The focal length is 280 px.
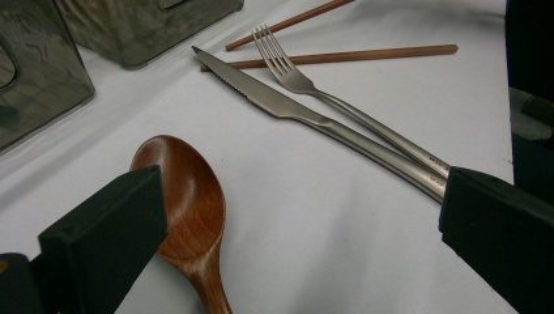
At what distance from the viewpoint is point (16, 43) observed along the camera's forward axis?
0.443ft

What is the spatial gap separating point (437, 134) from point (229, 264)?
16.9 cm

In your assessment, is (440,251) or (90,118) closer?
(440,251)

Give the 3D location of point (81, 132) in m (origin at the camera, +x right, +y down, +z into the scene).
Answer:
(-0.116, -0.015, 0.167)

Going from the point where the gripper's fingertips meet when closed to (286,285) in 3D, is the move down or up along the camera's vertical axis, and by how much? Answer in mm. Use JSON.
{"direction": "down", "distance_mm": 50}

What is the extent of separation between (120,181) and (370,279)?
4.49 inches

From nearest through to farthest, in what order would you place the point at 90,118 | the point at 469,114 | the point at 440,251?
the point at 440,251 → the point at 90,118 → the point at 469,114

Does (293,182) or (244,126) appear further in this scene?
(244,126)

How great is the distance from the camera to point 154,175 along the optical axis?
77 millimetres

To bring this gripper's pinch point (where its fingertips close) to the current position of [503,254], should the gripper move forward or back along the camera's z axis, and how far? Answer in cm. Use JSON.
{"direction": "back", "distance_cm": 4.9}

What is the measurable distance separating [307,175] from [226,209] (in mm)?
51

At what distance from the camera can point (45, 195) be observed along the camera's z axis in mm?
139

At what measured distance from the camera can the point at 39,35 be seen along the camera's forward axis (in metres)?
0.14

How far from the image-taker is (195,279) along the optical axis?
11.2cm

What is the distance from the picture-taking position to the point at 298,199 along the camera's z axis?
0.15 m

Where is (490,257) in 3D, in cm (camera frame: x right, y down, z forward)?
(5.2, 2.4, 6.8)

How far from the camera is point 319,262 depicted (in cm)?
13.4

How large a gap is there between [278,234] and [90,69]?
0.18 metres

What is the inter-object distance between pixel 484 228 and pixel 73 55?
0.21 metres

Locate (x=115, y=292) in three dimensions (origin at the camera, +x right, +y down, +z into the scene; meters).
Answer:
(-0.037, 0.031, 0.064)

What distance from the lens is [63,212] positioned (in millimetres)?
134

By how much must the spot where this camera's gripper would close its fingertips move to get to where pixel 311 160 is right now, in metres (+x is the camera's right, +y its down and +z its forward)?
(0.011, -0.006, 0.061)

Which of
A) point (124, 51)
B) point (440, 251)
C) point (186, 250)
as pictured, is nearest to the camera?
point (186, 250)

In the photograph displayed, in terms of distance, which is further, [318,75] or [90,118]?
[318,75]

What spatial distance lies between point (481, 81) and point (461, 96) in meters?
0.04

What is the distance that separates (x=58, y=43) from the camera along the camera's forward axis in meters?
0.15

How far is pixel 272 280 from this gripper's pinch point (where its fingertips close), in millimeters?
51
